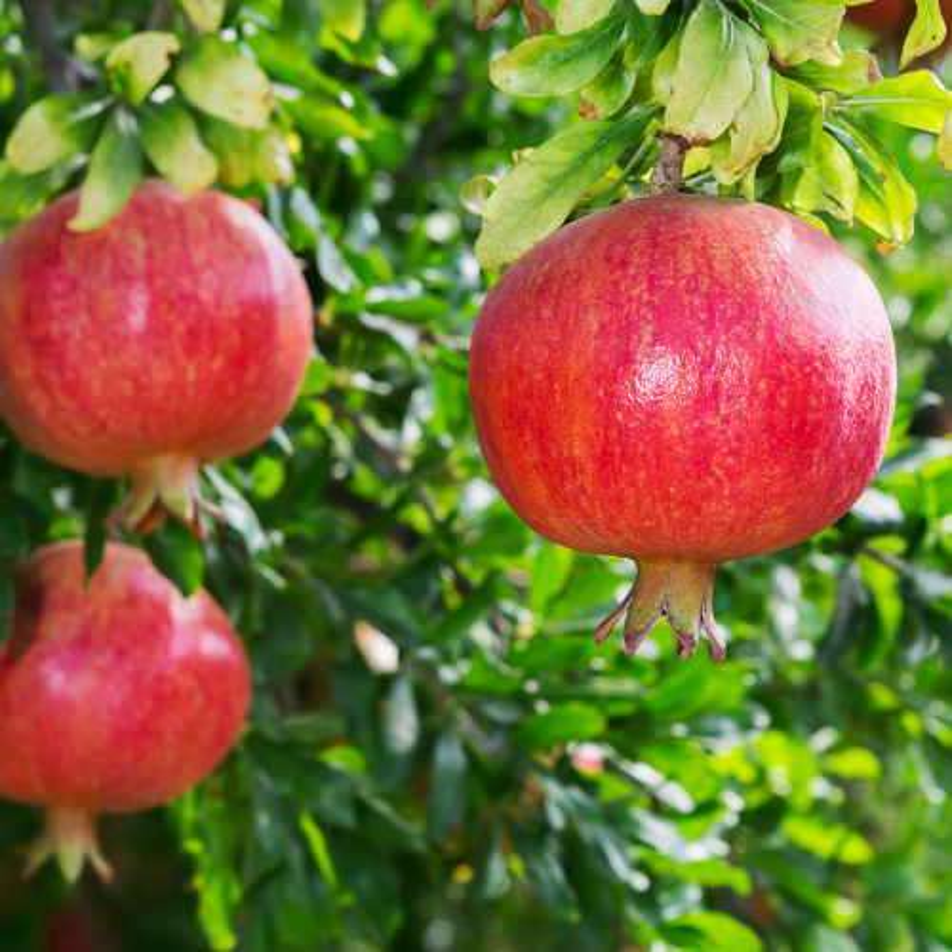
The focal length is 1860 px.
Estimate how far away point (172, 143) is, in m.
0.51
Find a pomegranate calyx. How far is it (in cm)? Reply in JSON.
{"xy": [671, 602], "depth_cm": 42.4}
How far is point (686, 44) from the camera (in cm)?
39.6
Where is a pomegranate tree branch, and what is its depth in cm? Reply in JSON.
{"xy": [669, 166], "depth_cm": 42.9}
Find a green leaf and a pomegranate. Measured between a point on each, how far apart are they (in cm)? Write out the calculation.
Green leaf: pixel (553, 185), depth ≈ 43.1 cm
Pomegranate: pixel (684, 393), depth ≈ 38.9 cm
Gap across the image ≈ 5.6 cm
Depth gap = 43.1 − 38.9 = 4.2 cm
Straight-line distance = √(gap across the image² + depth gap²) = √(5.6² + 4.2²) = 7.0 cm
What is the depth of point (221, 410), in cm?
52.0
